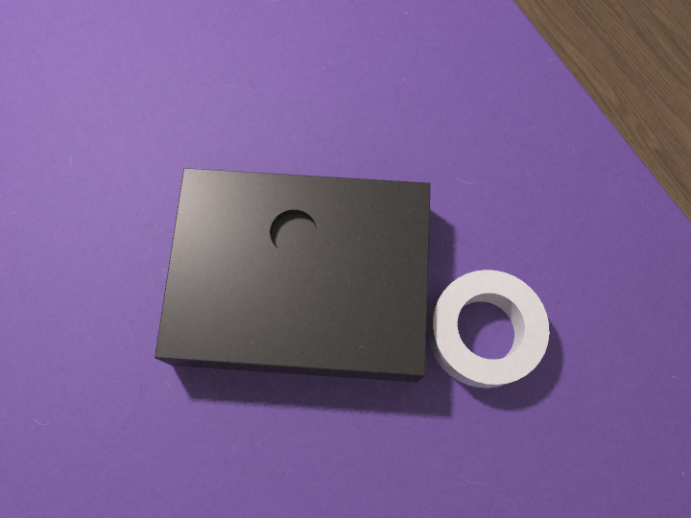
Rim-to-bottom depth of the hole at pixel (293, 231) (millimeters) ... 6
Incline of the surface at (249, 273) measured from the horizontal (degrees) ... 0
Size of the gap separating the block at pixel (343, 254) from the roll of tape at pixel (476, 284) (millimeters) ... 4
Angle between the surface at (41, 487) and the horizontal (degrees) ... 0
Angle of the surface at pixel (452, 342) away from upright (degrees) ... 90
